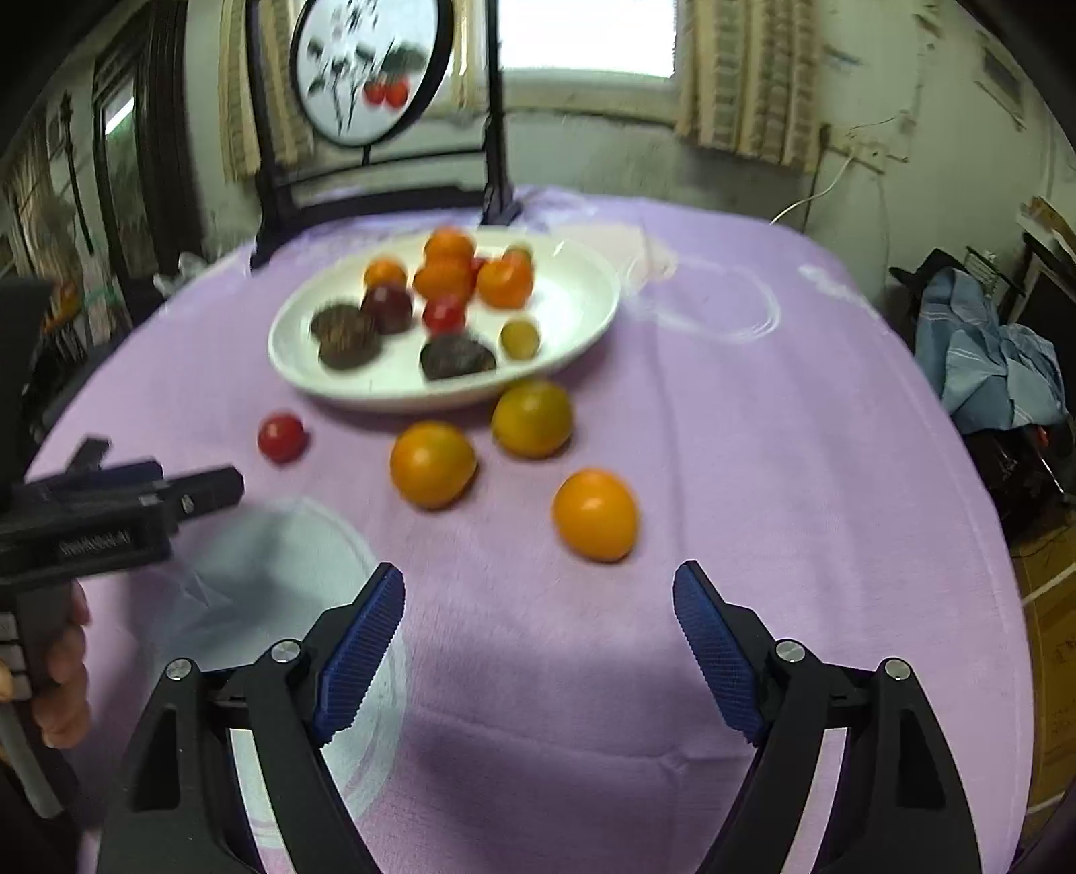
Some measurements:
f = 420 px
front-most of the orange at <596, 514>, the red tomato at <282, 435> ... the orange
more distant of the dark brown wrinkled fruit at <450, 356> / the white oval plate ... the white oval plate
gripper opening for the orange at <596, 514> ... 1.4 inches
